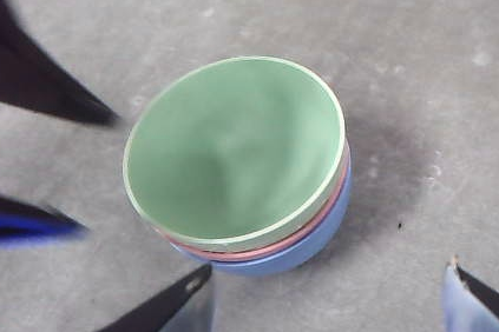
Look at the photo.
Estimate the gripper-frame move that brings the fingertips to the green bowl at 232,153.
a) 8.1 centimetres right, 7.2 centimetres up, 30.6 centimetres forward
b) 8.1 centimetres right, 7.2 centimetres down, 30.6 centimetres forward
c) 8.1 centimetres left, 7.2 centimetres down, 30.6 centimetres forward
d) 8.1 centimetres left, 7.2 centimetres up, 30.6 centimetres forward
c) 8.1 centimetres left, 7.2 centimetres down, 30.6 centimetres forward
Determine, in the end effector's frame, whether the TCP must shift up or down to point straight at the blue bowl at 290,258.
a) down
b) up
a) down
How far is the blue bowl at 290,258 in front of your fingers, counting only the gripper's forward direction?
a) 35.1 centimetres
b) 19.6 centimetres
b) 19.6 centimetres
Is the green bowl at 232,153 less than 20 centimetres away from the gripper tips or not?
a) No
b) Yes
a) No
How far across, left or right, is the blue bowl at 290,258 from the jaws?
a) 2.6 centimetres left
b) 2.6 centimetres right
a) 2.6 centimetres left
